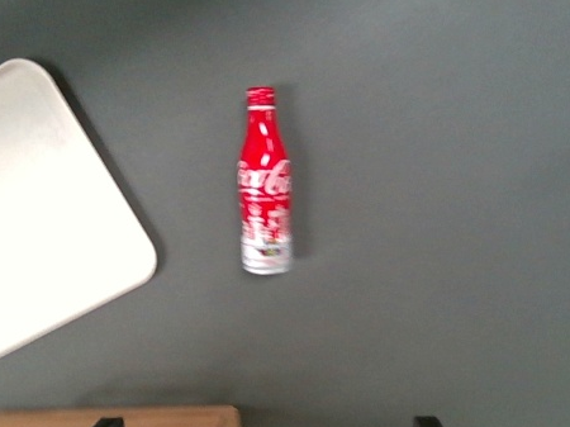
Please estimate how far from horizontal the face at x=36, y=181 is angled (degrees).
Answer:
approximately 0°
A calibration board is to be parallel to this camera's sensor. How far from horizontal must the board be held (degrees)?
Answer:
approximately 10°
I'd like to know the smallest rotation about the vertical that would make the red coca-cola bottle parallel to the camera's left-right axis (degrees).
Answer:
approximately 89°
